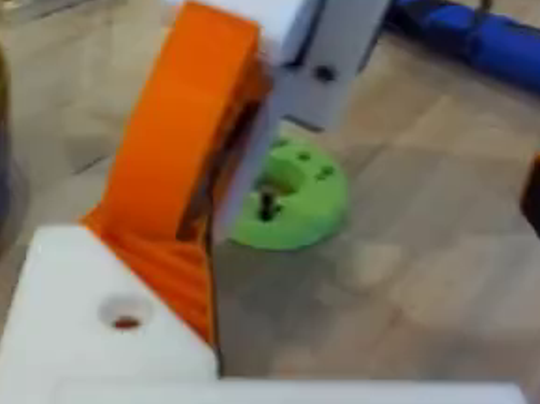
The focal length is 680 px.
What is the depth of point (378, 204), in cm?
42.5
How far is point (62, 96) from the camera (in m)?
0.506
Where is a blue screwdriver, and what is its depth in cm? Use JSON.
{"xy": [529, 57], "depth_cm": 51.2}
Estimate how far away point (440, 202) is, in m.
0.429
